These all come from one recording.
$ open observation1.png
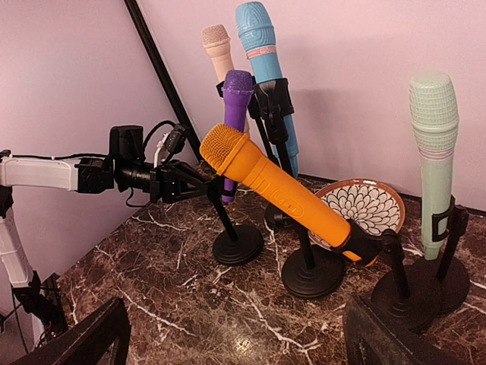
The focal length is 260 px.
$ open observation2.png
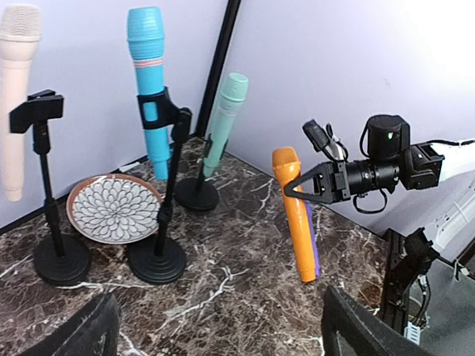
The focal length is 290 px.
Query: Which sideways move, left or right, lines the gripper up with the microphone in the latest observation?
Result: Left
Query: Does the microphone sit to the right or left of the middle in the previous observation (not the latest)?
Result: Right
